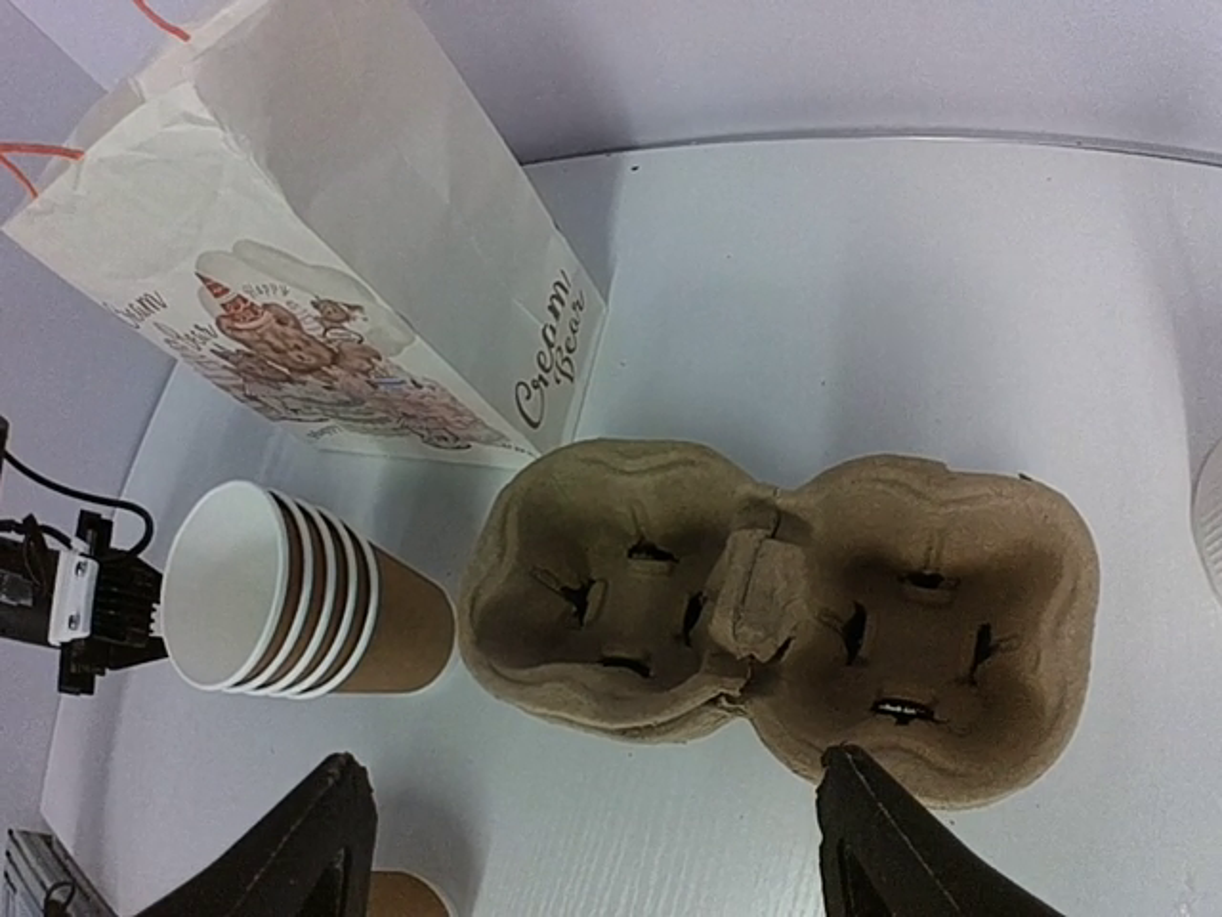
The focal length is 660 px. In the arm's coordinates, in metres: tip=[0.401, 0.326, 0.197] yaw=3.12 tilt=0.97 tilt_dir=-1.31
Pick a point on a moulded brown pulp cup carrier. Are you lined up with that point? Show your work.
Moulded brown pulp cup carrier: pixel (898, 606)
Where the gripper would land, going straight down: (771, 763)
Offset right in the image ≈ 0.059 m
Offset up in the image ≈ 0.051 m
Image right, in the arm's axes = (cos(yaw), sin(yaw)) = (cos(3.12), sin(3.12)) = (-1.000, 0.022)
Image up, in the arm's axes = (-sin(yaw), cos(yaw)) = (-0.022, -1.000)
Move = offset right × image right + offset up × image up = 0.059 × (-1.000, 0.022) + 0.051 × (-0.022, -1.000) = (-0.060, -0.050) m
Goal = tip + move = (0.401, 0.326) + (-0.060, -0.050) = (0.341, 0.276) m
Distance to move = √((-0.060)² + (-0.050)²) = 0.078 m
Lined up (within 0.02 m)? 0.078 ≥ 0.02, so no
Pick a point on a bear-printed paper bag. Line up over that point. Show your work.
Bear-printed paper bag: pixel (294, 201)
Where the gripper would land, going straight down: (771, 763)
Offset right in the image ≈ -0.097 m
Offset up in the image ≈ 0.164 m
Image right, in the arm's axes = (cos(yaw), sin(yaw)) = (cos(3.12), sin(3.12)) = (-1.000, 0.022)
Image up, in the arm's axes = (-sin(yaw), cos(yaw)) = (-0.022, -1.000)
Move = offset right × image right + offset up × image up = -0.097 × (-1.000, 0.022) + 0.164 × (-0.022, -1.000) = (0.093, -0.166) m
Goal = tip + move = (0.401, 0.326) + (0.093, -0.166) = (0.494, 0.160) m
Distance to move = √(0.093² + (-0.166)²) = 0.190 m
Already lined up (within 0.02 m)? 0.190 ≥ 0.02, so no
